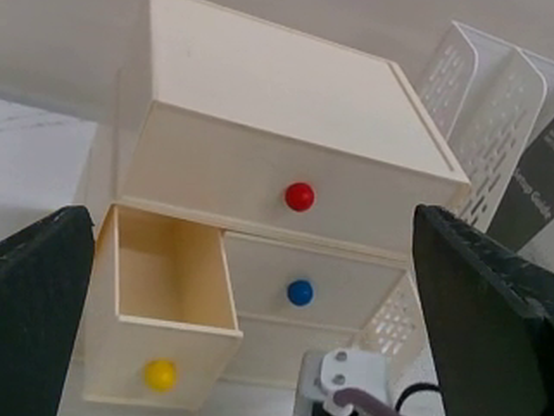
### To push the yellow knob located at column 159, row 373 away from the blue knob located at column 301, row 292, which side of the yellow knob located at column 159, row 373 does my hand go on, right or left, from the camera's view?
right

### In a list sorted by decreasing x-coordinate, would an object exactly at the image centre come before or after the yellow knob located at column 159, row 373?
before

